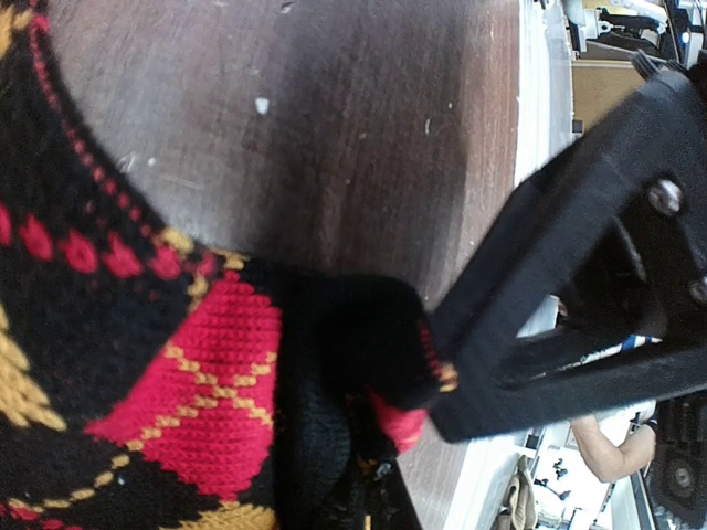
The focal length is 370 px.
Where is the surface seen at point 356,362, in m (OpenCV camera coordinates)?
(-0.001, 0.016, 0.069)

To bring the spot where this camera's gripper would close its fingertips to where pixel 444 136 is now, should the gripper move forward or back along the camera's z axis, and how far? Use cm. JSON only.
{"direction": "forward", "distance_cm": 3.3}

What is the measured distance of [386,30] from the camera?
0.289 feet

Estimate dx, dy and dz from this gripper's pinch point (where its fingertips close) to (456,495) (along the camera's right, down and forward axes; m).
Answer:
(0.066, 0.105, 0.138)

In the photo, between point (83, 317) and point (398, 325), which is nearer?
point (83, 317)

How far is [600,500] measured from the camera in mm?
2502

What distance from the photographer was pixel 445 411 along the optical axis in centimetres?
6.7

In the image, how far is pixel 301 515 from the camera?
2.50 inches

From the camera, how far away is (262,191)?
6.4cm

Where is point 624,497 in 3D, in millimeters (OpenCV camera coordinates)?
(2522, 2133, 2539)

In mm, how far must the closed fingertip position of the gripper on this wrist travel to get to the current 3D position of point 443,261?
80

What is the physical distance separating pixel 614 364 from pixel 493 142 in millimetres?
148

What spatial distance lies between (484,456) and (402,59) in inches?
11.68

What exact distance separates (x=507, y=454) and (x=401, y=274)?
41.9 cm

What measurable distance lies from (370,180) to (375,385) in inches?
2.00

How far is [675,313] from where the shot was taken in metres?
0.063

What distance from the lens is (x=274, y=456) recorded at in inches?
2.41

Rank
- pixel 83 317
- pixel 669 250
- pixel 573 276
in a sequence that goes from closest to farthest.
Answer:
pixel 83 317 → pixel 669 250 → pixel 573 276

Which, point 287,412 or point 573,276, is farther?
point 573,276

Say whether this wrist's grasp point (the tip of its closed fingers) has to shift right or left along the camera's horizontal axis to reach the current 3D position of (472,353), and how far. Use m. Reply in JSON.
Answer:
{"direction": "right", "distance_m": 0.019}

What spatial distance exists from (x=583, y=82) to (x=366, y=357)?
2.951 metres

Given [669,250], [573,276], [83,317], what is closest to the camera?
[83,317]

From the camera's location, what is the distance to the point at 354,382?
7.0 cm

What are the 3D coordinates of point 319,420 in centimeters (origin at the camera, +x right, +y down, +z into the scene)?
(-0.8, 2.7, 6.7)

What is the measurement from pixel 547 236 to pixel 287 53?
6.0 cm

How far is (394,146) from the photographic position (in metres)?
0.099

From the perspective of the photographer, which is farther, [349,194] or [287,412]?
[349,194]
